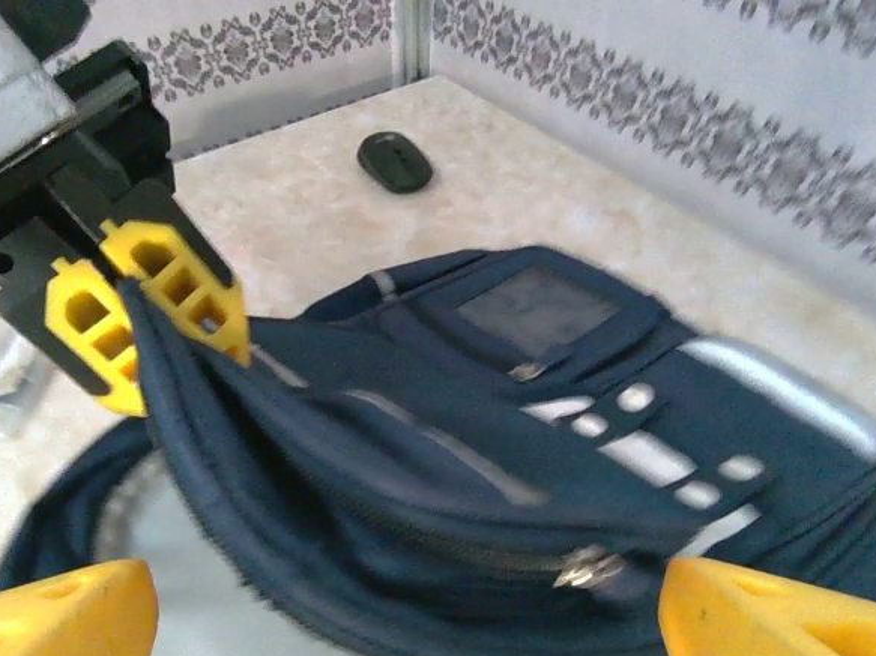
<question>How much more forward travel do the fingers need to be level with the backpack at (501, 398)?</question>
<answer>Roughly 20.7 centimetres</answer>
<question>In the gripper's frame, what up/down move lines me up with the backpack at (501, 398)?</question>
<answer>8.0 centimetres down</answer>
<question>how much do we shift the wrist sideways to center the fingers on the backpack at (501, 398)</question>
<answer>5.1 centimetres to the right</answer>
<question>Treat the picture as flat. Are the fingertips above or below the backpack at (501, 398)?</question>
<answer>Below</answer>
